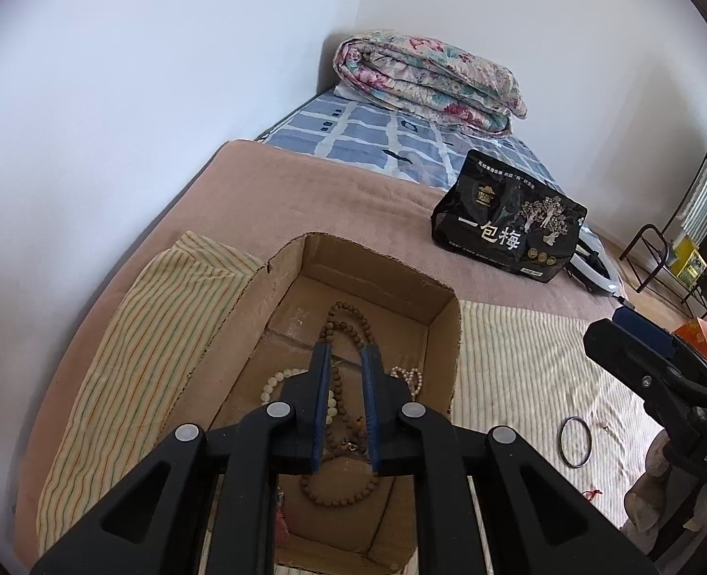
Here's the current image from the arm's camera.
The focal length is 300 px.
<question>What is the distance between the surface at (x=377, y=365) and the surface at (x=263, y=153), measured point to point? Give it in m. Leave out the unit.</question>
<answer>0.49</answer>
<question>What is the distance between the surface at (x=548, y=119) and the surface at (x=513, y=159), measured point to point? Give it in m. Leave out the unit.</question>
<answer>0.66</answer>
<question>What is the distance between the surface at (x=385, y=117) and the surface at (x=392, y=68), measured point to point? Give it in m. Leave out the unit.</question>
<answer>0.21</answer>
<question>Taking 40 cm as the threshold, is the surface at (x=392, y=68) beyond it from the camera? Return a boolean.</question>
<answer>True</answer>
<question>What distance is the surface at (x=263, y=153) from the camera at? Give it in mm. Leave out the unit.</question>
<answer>474</answer>
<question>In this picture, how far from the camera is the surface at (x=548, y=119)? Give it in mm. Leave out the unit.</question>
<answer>1185</answer>
